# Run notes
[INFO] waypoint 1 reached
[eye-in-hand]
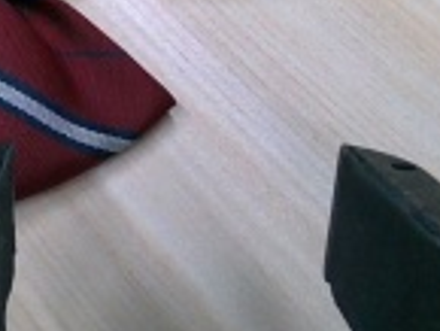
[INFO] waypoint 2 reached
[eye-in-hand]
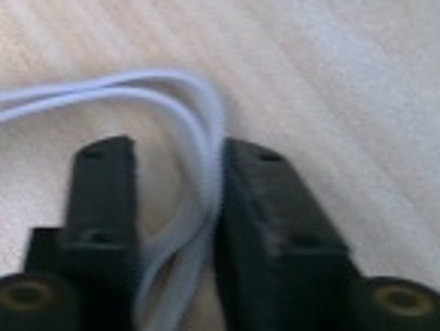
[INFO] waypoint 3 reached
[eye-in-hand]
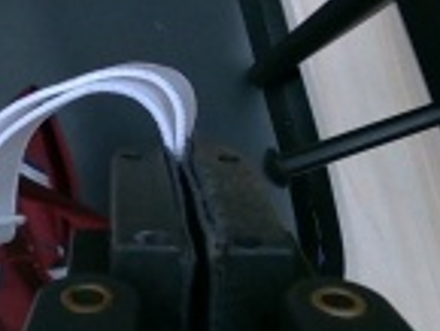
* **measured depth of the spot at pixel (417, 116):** 142 mm
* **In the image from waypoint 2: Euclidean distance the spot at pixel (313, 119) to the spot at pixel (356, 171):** 12 mm
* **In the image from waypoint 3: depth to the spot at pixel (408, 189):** 335 mm
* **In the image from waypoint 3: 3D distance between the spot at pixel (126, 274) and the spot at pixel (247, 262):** 14 mm
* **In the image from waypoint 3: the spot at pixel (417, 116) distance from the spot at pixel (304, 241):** 183 mm
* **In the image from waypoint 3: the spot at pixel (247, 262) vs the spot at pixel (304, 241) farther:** the spot at pixel (304, 241)
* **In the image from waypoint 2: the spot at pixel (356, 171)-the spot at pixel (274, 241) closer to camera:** the spot at pixel (274, 241)
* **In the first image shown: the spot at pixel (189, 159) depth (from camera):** 140 mm
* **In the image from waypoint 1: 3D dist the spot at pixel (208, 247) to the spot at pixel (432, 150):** 52 mm
